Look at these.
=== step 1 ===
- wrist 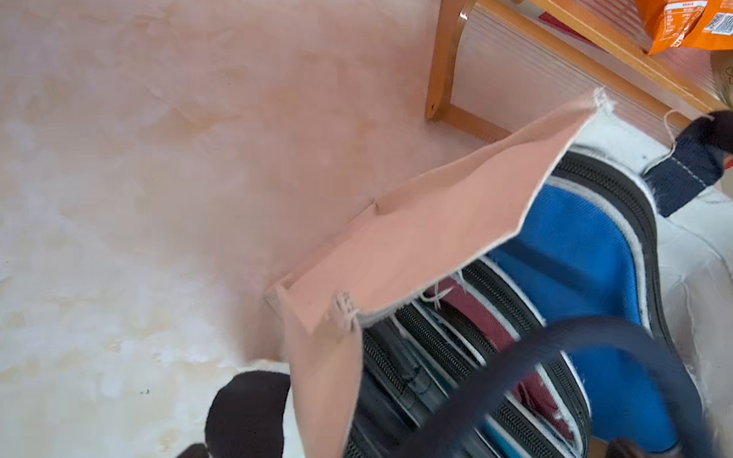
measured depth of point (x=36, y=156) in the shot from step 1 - 0.314 m
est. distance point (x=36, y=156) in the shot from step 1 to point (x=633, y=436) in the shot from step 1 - 0.448 m
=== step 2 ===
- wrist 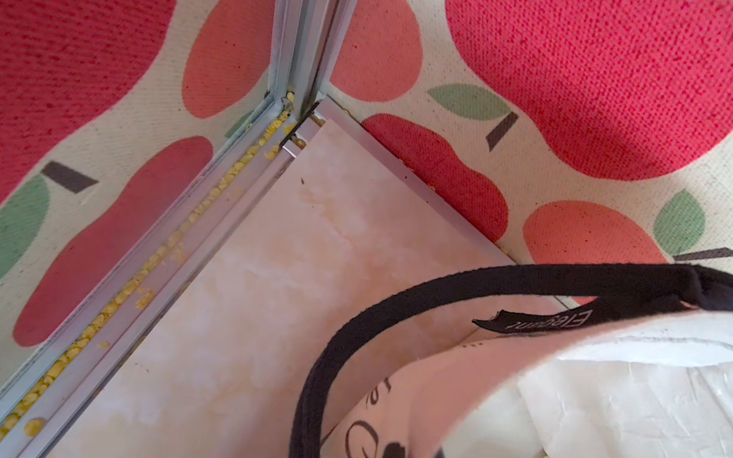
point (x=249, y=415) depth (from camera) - 0.295 m
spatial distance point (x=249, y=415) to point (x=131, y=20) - 0.243 m
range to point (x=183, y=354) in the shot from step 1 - 0.316 m
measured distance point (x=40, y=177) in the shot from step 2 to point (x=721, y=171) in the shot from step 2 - 0.366 m
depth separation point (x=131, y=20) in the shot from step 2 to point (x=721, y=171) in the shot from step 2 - 0.040 m
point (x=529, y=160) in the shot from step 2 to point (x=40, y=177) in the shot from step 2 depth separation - 0.112 m
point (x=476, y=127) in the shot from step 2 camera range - 0.310 m
